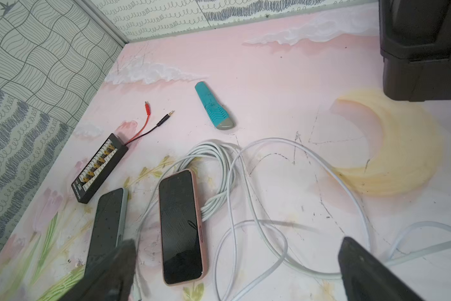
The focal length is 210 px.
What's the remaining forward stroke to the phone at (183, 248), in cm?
14.5 cm
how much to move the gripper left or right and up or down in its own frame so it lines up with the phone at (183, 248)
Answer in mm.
Left 77 mm, down 199 mm
